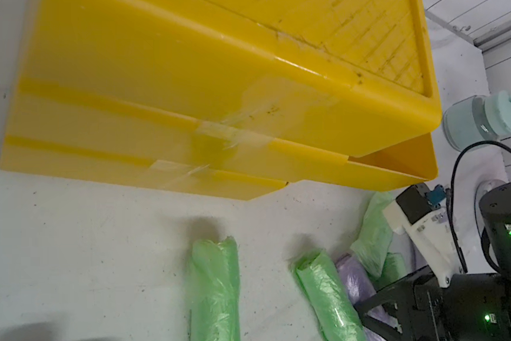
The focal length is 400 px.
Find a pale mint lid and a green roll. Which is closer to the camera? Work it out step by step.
Pale mint lid: pixel (507, 115), depth ≈ 61.8 cm
Green roll: pixel (213, 264), depth ≈ 31.6 cm
Comparison: 31.6 < 61.8
Closer: green roll
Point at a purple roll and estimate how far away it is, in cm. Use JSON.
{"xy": [350, 270], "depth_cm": 42.4}
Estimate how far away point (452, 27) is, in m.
0.860
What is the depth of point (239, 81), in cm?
17.1
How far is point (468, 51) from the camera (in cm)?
82.2
